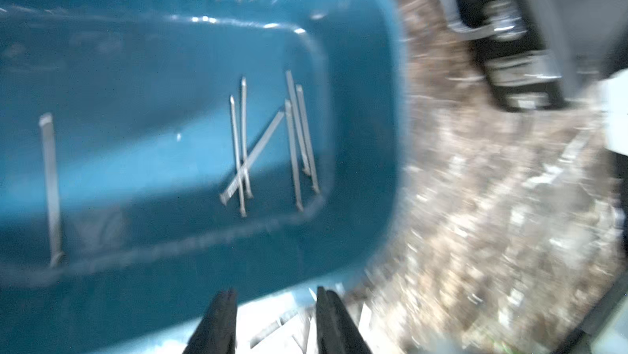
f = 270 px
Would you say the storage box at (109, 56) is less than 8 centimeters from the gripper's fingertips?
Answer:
no
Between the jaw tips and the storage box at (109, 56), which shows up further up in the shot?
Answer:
the storage box at (109, 56)
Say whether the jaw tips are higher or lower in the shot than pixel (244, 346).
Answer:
higher
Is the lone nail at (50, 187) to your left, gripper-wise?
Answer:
yes
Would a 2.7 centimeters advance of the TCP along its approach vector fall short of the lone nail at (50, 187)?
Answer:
yes
